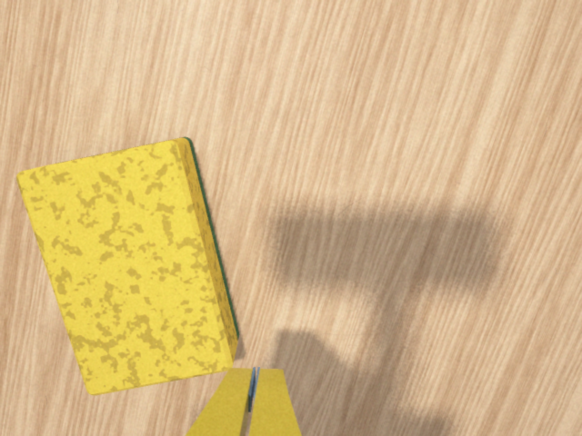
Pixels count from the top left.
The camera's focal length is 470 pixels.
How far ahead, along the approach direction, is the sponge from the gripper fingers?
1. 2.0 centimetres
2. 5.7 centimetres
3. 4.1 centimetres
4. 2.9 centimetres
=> 2.
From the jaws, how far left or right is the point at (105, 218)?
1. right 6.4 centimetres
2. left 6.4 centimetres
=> 2.
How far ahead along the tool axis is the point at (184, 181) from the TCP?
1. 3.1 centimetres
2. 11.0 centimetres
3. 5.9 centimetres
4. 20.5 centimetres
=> 3.
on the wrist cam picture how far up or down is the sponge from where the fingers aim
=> Up 1.4 centimetres.
